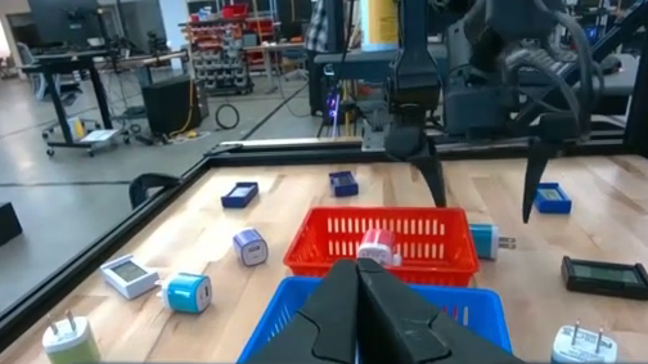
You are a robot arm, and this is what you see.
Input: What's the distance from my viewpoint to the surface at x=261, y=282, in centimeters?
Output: 41.1 cm.
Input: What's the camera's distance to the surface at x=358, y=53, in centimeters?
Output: 110.2 cm.
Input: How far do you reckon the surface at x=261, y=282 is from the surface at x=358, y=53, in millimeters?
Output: 829 mm.
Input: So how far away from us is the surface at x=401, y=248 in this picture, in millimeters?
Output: 419 mm.
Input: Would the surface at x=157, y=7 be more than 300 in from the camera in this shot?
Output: No.
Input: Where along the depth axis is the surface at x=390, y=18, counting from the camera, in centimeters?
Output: 107.0 cm.
